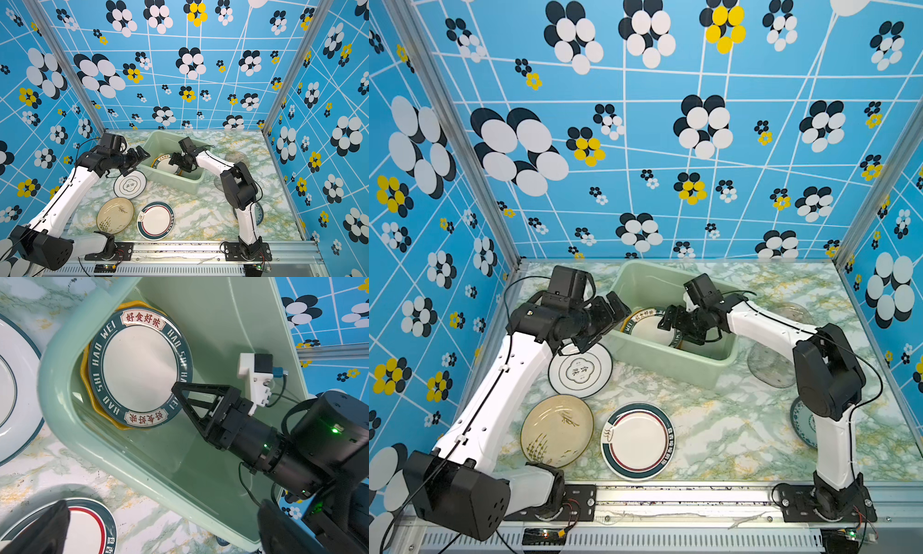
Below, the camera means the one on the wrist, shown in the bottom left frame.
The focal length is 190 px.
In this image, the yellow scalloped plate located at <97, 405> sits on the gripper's left.
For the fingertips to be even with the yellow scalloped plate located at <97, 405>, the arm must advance 20 cm.
